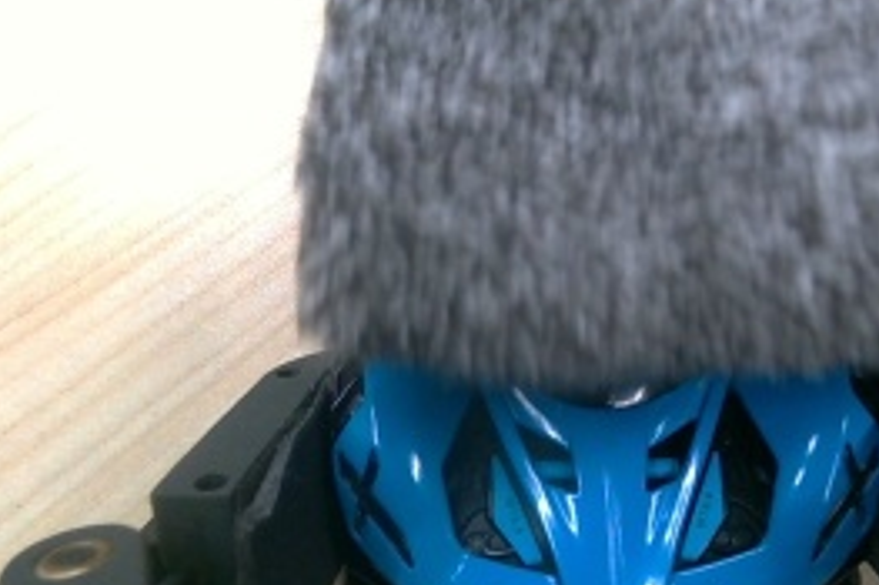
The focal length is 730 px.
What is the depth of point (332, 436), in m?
0.080
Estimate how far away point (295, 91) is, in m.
0.148
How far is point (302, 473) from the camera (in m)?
0.073
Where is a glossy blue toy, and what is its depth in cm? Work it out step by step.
Position in the image: (609, 539)
Edge pixels: (349, 537), (860, 548)
Apparent size = sqrt((860 - 349)^2 + (548 - 537)^2) = 511 px
True size ≈ 5.5 cm
Distance from the camera = focal length * true size / apparent size = 730 * 5.5 / 511 = 7.9 cm
